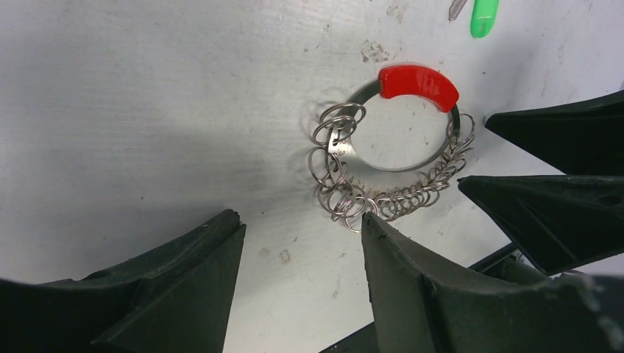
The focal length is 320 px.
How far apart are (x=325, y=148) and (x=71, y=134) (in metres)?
0.110

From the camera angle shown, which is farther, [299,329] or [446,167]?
[446,167]

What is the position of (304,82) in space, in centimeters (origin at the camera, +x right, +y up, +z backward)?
(-0.3, 4.5, -14.7)

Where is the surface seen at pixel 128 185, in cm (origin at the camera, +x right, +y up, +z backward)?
(-6.7, -0.2, -11.7)

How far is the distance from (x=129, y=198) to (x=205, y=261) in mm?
45

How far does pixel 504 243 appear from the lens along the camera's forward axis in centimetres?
47.1

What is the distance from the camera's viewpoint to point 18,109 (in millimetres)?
90

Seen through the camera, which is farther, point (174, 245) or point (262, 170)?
point (262, 170)

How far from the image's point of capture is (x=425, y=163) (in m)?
0.240

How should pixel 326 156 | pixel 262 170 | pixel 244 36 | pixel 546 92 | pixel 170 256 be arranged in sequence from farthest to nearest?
pixel 546 92 > pixel 326 156 > pixel 262 170 > pixel 244 36 > pixel 170 256

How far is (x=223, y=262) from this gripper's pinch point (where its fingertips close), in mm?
44

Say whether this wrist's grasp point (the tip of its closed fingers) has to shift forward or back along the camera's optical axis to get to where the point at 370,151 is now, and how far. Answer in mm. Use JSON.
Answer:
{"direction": "forward", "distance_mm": 47}

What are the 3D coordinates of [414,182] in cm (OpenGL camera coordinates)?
(7.9, -0.2, -24.0)

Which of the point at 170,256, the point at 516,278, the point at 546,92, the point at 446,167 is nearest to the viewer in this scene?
the point at 170,256

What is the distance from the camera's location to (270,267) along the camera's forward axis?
0.181 metres

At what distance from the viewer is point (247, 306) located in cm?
18.3

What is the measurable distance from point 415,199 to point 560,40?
234mm

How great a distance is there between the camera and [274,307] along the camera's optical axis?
0.651ft

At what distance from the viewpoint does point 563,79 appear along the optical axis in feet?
1.176

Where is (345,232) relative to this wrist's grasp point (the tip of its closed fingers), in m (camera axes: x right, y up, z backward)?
(0.029, -0.018, -0.065)

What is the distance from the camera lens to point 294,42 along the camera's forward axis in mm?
136

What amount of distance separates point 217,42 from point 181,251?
7.6cm

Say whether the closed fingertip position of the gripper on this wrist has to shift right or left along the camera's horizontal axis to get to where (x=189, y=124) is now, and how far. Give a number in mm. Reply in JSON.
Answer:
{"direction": "left", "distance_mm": 41}

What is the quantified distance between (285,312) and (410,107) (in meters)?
0.156

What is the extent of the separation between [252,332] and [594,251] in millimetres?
210

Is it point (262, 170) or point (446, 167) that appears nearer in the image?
point (262, 170)

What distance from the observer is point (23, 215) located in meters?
0.101
